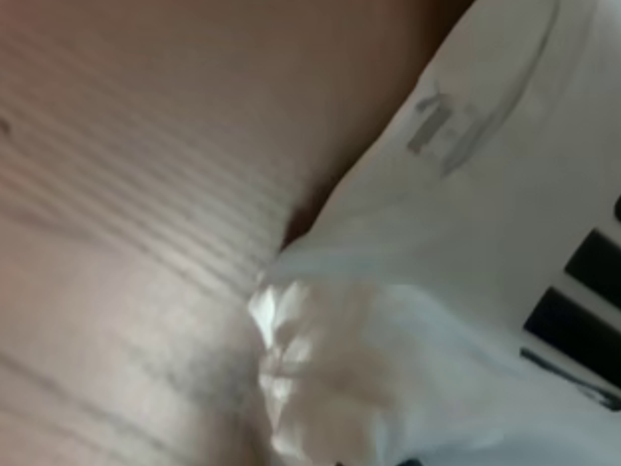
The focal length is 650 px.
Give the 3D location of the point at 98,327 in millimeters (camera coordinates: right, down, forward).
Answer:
(-86, 39, 274)

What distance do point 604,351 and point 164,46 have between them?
217mm

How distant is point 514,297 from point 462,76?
9.3 centimetres

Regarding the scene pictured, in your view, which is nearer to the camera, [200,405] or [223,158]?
[223,158]

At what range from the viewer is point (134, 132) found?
0.828 feet

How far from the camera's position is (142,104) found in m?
0.250

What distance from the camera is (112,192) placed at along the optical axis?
0.849ft

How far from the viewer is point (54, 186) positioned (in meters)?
0.259

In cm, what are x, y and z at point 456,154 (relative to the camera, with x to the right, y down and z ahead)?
(5.7, -3.0, 24.9)

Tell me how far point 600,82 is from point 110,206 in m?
0.195

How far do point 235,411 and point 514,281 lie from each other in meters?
0.132

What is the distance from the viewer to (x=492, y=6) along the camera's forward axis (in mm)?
234

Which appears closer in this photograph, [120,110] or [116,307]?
[120,110]

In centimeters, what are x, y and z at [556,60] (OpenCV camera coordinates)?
(9.3, -6.5, 23.8)

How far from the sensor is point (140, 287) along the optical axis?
0.882ft

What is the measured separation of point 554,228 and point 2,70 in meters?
0.217

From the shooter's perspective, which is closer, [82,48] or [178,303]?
[82,48]

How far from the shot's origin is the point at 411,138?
24.7 cm

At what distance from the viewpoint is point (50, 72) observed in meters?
0.248

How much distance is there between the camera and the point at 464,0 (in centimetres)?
23.5

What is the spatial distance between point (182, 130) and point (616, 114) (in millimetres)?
167
